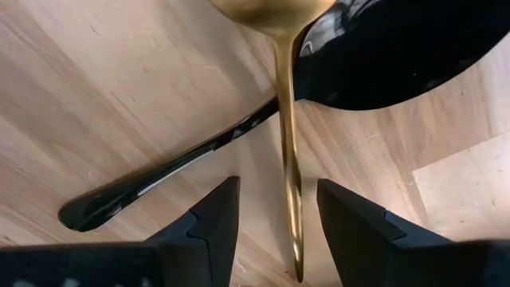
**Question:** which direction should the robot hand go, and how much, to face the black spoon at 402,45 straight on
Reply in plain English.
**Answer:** Move 3.3 cm right and 5.7 cm up.

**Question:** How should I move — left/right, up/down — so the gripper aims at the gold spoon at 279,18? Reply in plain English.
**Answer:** 0.5 cm left and 6.3 cm up.

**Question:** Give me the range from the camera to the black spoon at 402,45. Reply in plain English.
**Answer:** I'd say 7.7 cm.

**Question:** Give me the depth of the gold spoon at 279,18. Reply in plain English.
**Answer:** Maybe 6.9 cm.

